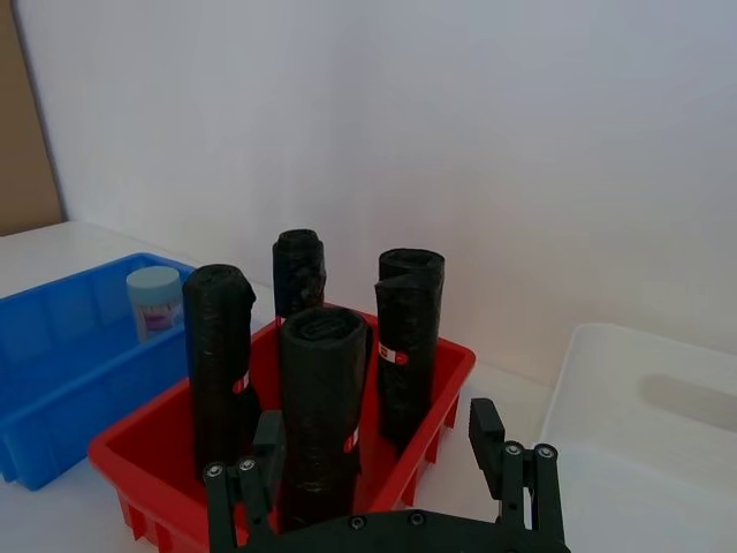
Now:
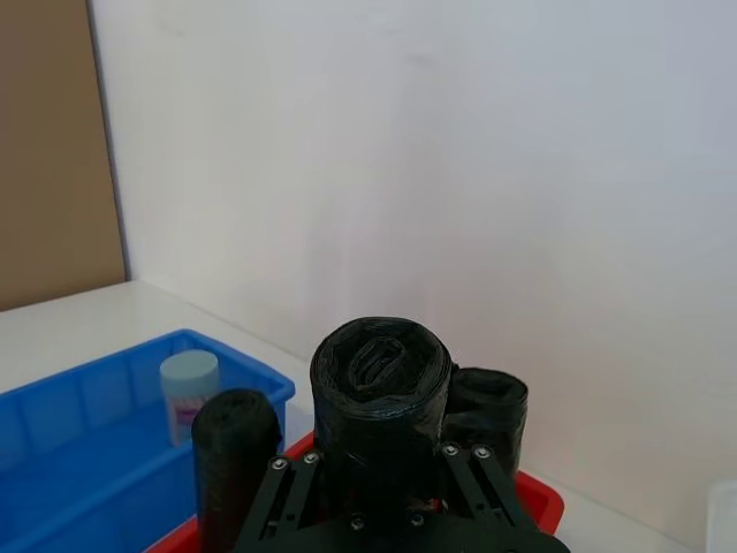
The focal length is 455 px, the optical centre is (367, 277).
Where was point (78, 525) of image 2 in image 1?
[79, 396]
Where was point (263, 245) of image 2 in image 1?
[208, 176]
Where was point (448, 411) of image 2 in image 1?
[381, 279]
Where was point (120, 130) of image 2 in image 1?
[43, 62]
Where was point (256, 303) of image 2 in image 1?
[204, 233]
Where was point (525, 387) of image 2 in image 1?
[442, 258]
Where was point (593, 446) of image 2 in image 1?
[500, 324]
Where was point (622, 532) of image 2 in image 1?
[521, 387]
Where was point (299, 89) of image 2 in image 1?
[239, 20]
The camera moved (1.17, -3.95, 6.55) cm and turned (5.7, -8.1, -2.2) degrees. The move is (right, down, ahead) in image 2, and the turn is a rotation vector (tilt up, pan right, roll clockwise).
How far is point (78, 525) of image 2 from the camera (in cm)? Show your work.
Same point in image 1: (79, 396)
Lens distortion: small
Corrected for the turn = (79, 396) rotated by (-5.7, 8.1, 2.2) degrees = (151, 425)
Parallax in y = 425 − 525 = -100 px
Pixels from centre = 425 − 277 = 148 px
Depth = (focal length × move down − pixels from centre × move ahead) / parallax = (455 × (-3.95) − 148 × 6.55) / (-100) = (-1797.25 − 969.4) / (-100) = -2766.65 / (-100) = 27.7 cm
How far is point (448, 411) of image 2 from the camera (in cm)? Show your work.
Same point in image 1: (381, 279)
Lens distortion: small
Corrected for the turn = (381, 279) rotated by (-5.7, 8.1, 2.2) degrees = (445, 327)
Parallax in y = 327 − 411 = -84 px
Pixels from centre = 327 − 277 = 50 px
Depth = (focal length × move down − pixels from centre × move ahead) / parallax = (455 × (-3.95) − 50 × 6.55) / (-84) = (-1797.25 − 327.5) / (-84) = -2124.75 / (-84) = 25.3 cm
